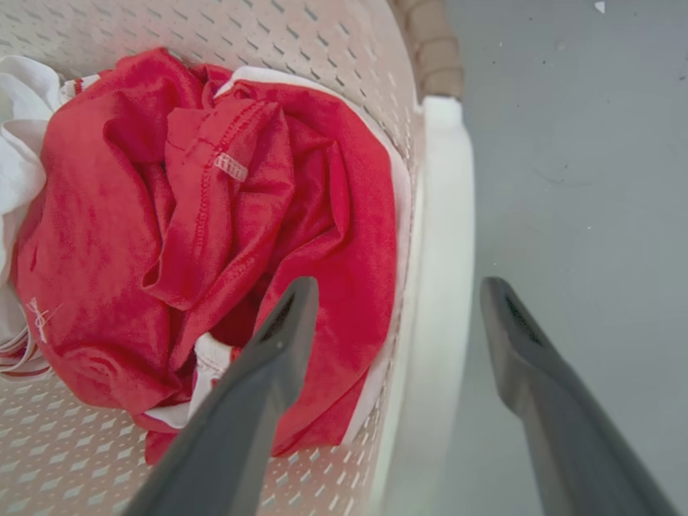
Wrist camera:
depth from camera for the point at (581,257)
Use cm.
22.9 centimetres
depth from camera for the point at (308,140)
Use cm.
22.9 centimetres
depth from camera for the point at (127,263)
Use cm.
23.2 centimetres
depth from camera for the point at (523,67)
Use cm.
23.6 centimetres
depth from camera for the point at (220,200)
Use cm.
22.0 centimetres
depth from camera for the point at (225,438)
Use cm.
7.1 centimetres
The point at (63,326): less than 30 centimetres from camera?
yep
